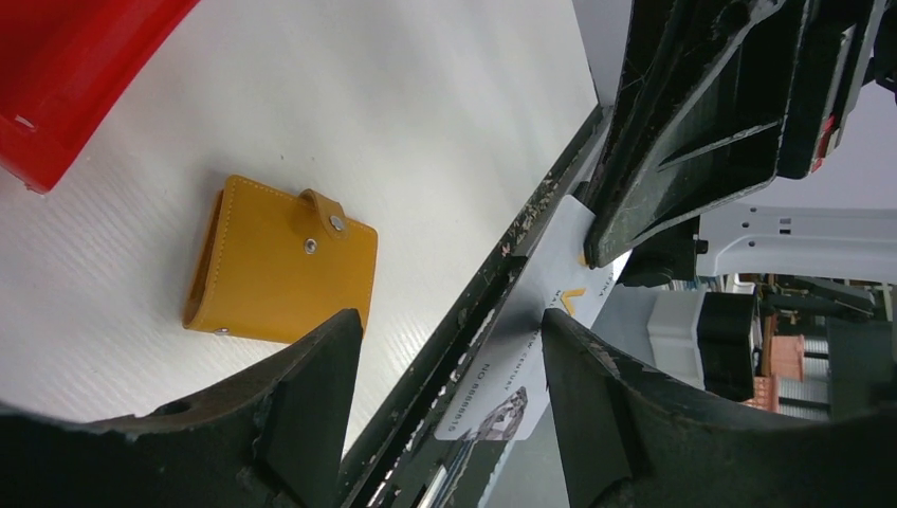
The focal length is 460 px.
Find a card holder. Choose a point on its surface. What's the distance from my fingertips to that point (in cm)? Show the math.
Where the fingertips would meet: pixel (449, 312), depth ≈ 14.9 cm
Card holder: pixel (288, 259), depth ≈ 24.5 cm
Ahead = object depth - fingertip depth = 24.5 - 14.9 = 9.6 cm
Right of the fingertips ≈ -8.8 cm
Down from the fingertips ≈ -1.6 cm
Total distance = √(ahead² + right² + down²) = √(9.6² + (-8.8)² + (-1.6)²) = 13.1 cm
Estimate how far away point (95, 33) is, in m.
0.16
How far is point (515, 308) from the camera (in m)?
0.14
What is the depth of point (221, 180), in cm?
23.2
